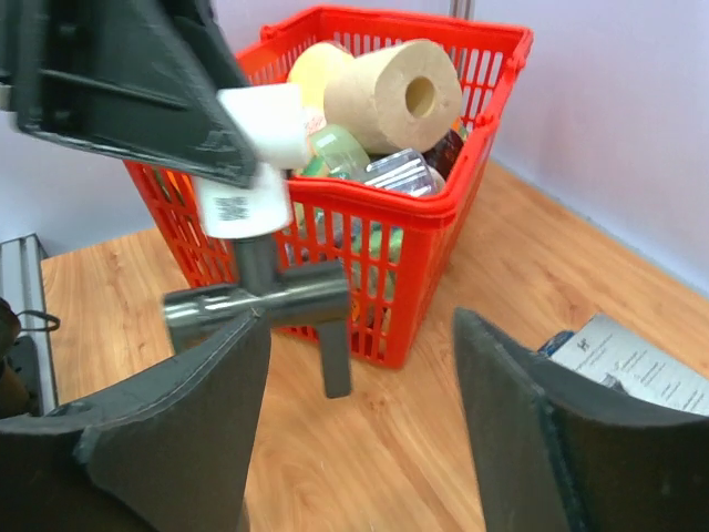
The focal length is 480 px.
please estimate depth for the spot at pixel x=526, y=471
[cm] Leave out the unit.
8.2
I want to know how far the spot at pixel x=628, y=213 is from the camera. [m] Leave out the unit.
0.656
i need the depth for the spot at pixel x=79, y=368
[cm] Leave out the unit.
50.7
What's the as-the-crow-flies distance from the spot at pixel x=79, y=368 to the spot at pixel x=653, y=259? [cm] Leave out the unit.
72.1
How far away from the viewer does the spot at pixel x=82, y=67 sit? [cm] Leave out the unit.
17.3
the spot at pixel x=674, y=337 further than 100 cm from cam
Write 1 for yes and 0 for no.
0
